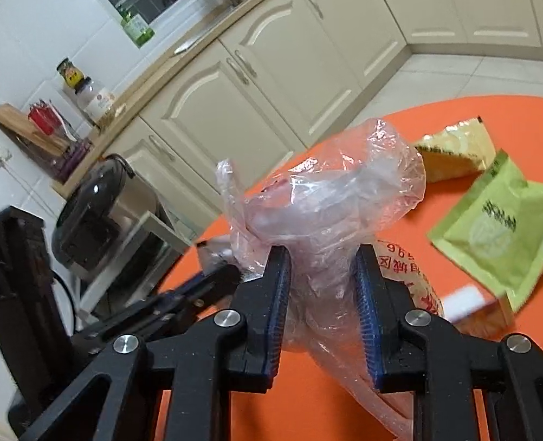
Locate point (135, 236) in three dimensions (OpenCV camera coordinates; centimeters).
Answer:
(-29.4, 4.1, 68.1)

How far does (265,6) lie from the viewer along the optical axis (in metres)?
1.207

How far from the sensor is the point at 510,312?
13.5 centimetres

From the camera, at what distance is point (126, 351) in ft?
0.237

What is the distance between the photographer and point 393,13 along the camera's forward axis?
144.0 centimetres

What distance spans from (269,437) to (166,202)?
1248 mm

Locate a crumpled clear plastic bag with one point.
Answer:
[322, 196]

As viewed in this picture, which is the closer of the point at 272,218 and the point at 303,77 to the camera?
the point at 272,218

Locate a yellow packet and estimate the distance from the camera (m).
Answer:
(457,148), 0.201 m

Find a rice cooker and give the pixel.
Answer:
[105,213]

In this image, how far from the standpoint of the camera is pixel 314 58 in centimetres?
139.8

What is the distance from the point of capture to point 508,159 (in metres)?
0.169

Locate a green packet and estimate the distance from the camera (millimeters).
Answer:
(507, 222), 152 millimeters

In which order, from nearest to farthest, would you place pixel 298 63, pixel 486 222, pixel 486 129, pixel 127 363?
1. pixel 127 363
2. pixel 486 222
3. pixel 486 129
4. pixel 298 63

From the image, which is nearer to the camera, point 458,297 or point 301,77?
point 458,297

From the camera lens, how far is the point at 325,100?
1.508 meters

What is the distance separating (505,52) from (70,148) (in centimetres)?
196.4

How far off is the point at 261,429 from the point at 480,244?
0.182 metres

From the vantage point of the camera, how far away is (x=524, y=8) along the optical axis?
0.832 metres

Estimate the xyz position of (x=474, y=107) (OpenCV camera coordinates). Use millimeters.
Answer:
(174, -94, 237)

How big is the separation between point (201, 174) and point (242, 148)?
0.211 m
